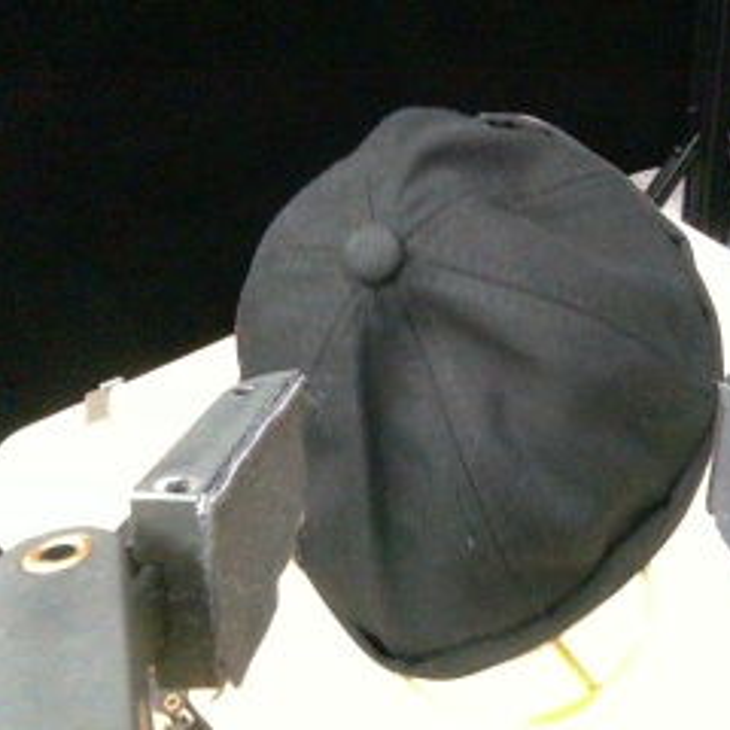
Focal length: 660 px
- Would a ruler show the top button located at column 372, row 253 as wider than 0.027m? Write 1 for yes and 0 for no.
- 0
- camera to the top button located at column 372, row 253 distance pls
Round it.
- 17cm.
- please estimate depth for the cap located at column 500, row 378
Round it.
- About 18cm from the camera.
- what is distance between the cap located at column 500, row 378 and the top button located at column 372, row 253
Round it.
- Estimated: 5cm.
